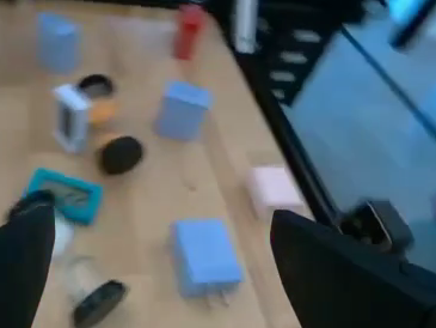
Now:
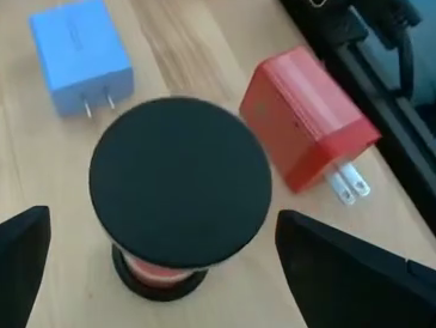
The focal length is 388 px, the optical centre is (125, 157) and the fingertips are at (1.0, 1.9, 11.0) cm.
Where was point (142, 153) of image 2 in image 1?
out of view
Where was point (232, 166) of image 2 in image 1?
out of view
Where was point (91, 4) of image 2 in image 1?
[217, 225]
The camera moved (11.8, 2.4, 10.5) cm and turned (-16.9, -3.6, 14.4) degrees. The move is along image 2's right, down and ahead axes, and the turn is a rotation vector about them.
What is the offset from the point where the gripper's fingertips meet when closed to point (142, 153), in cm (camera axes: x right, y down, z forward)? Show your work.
In image 1: out of view, so can't triangulate
Depth by eye ≈ 9.7 cm
Right of the camera = (x − centre x) × depth / focal length = (142 − 125) × 9.7 / 388 = 0.4 cm
Down from the camera = (y − centre y) × depth / focal length = (153 − 157) × 9.7 / 388 = -0.1 cm
Offset = (right, down, depth) − fingertips = (0.4, -0.1, 9.7) − (1.0, 1.9, 11.0) = (-0.6, -2.0, -1.3) cm
Is that point where the fingertips would close? no
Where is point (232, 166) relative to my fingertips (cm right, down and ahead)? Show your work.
In image 1: out of view, so can't triangulate
Depth by eye ≈ 9.5 cm
Right of the camera = (x − centre x) × depth / focal length = (232 − 125) × 9.5 / 388 = 2.6 cm
Down from the camera = (y − centre y) × depth / focal length = (166 − 157) × 9.5 / 388 = 0.2 cm
Offset = (right, down, depth) − fingertips = (2.6, 0.2, 9.5) − (1.0, 1.9, 11.0) = (1.6, -1.7, -1.5) cm
Is that point where the fingertips would close? no
